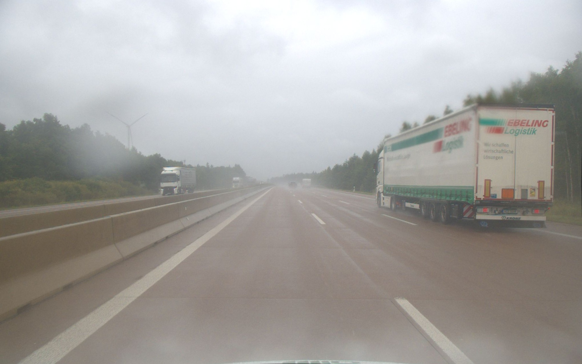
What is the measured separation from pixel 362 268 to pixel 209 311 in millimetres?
3796

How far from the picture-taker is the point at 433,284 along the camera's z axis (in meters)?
7.48

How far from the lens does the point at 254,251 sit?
10.7 m

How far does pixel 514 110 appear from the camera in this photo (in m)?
12.8

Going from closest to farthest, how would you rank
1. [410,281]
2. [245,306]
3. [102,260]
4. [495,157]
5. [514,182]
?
1. [245,306]
2. [410,281]
3. [102,260]
4. [514,182]
5. [495,157]

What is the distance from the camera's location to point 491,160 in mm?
14643

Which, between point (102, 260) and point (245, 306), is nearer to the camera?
point (245, 306)

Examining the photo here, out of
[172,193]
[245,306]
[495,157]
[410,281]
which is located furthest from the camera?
[172,193]

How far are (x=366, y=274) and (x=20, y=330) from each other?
517cm

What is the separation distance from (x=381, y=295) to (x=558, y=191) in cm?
1035

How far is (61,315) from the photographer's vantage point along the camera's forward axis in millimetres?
5730

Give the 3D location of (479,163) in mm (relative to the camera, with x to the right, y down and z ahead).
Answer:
(5617, -443, 14922)

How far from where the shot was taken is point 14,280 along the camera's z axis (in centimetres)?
536

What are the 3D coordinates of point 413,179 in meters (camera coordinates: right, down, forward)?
(5.57, 0.02, 23.09)

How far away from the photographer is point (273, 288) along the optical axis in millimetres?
7088

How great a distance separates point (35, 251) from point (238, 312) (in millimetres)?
2744

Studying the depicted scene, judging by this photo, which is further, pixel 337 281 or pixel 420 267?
pixel 420 267

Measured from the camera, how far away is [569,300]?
21.7ft

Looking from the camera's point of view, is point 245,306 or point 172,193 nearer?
point 245,306

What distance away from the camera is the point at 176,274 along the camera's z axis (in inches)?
318

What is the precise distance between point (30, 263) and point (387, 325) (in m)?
4.31

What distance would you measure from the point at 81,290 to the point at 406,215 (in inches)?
802

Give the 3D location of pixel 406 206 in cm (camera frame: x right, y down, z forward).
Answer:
(573, 134, 2526)
